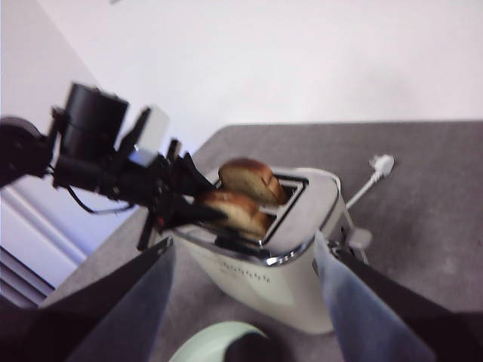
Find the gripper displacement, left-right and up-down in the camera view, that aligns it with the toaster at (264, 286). 2.1 cm right and 20.5 cm down, then it's aligned.
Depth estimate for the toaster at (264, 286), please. Depth: 42.4 cm.
